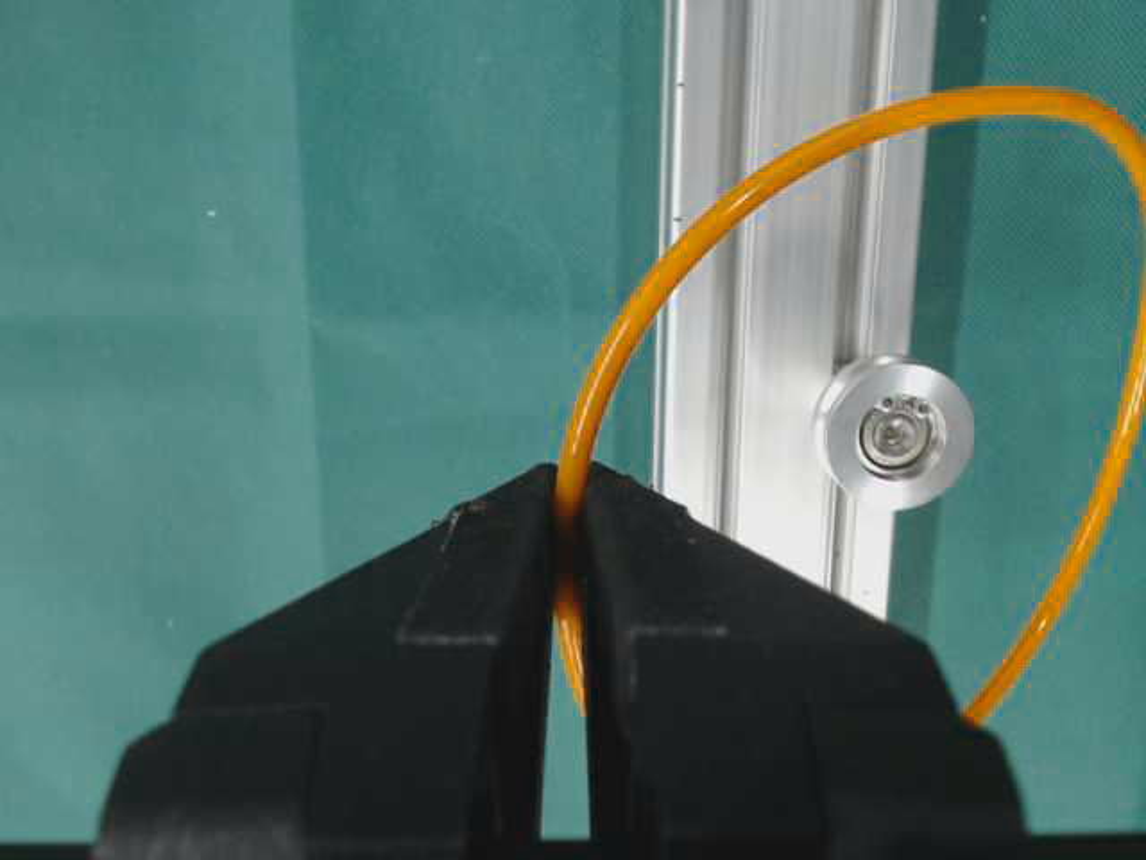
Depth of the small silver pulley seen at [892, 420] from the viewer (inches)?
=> Around 9.9 in
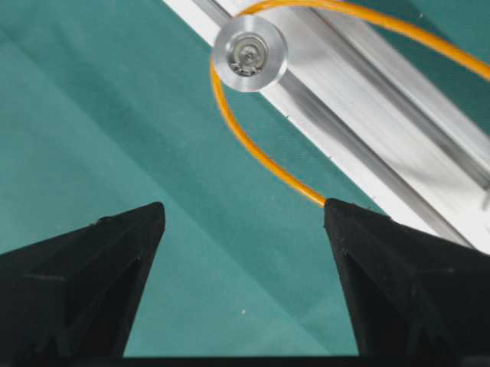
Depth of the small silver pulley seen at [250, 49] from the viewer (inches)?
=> Around 8.6 in
